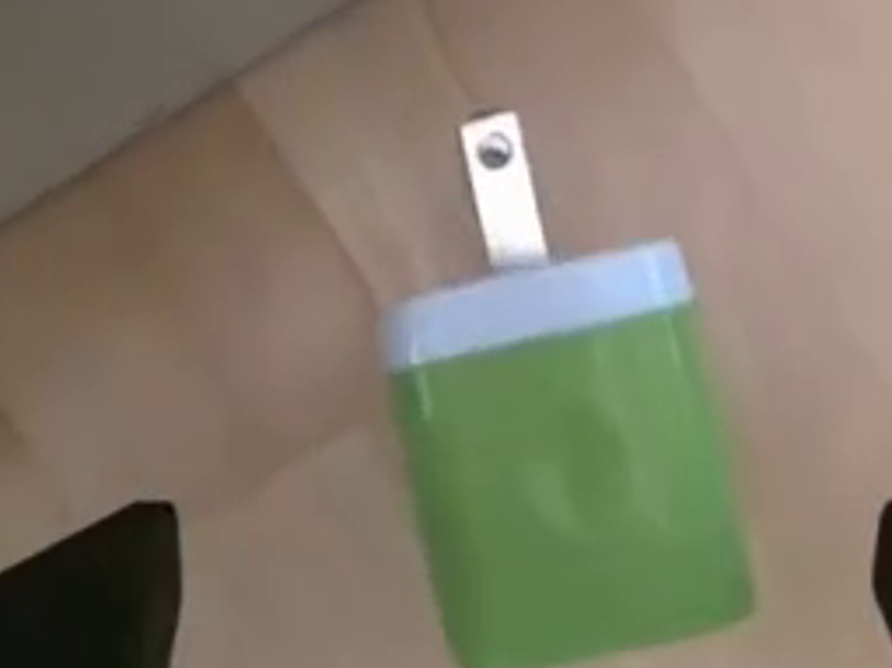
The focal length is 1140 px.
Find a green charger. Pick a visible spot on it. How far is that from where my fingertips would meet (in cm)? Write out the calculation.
Where the fingertips would meet: at (550, 549), depth ≈ 10.9 cm
Green charger: at (571, 449), depth ≈ 11.2 cm
Forward = object depth - fingertip depth = 11.2 - 10.9 = 0.3 cm
Right of the fingertips ≈ 0.2 cm
Down from the fingertips ≈ -0.9 cm
Total distance = sqrt(forward^2 + right^2 + down^2) = sqrt(0.3^2 + 0.2^2 + (-0.9)^2) = 1.0 cm
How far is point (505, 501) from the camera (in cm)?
11.3
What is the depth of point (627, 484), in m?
0.112
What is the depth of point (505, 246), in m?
0.138
